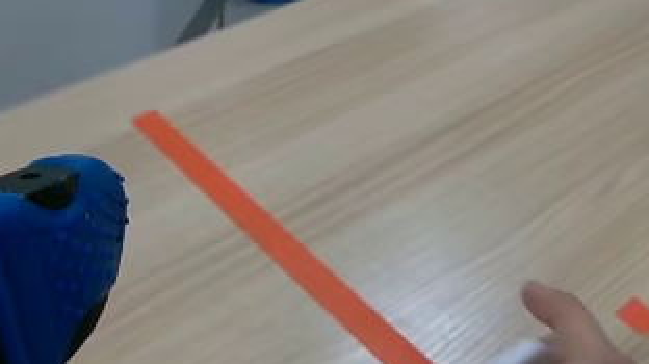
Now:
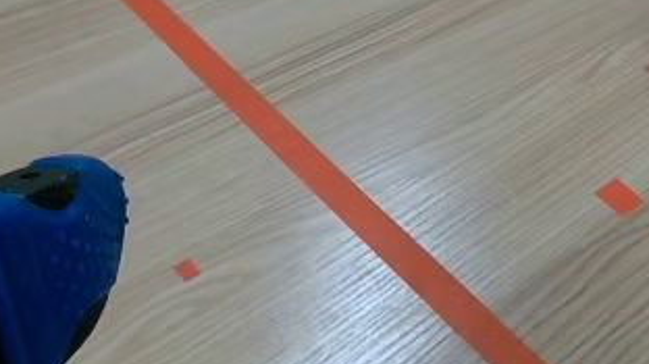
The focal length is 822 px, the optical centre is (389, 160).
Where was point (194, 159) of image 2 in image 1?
[231, 301]
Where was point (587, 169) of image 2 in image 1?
[606, 289]
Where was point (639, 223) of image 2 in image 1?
out of view
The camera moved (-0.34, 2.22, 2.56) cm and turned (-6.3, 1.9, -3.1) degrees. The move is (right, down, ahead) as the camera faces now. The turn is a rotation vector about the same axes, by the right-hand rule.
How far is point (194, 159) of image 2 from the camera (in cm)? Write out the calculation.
Same point in image 1: (231, 301)
Lens distortion: small
Without the rotation = (231, 301) rotated by (6.3, -1.9, 3.1) degrees = (200, 201)
Disparity in y = 201 - 159 = 42 px
Pixels from centre = 201 - 160 = 41 px
Depth = (focal length × move down - pixels from centre × move ahead) / disparity = (822 × 2.22 - 41 × 2.56) / 42 = (1824.84 - 104.96) / 42 = 1719.88 / 42 = 40.9 cm
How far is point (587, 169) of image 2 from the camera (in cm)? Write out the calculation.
Same point in image 1: (606, 289)
Lens distortion: small
Without the rotation = (606, 289) rotated by (6.3, -1.9, 3.1) degrees = (570, 208)
Disparity in y = 208 - 169 = 39 px
Pixels from centre = 208 - 160 = 48 px
Depth = (focal length × move down - pixels from centre × move ahead) / disparity = (822 × 2.22 - 48 × 2.56) / 39 = (1824.84 - 122.88) / 39 = 1701.96 / 39 = 43.6 cm
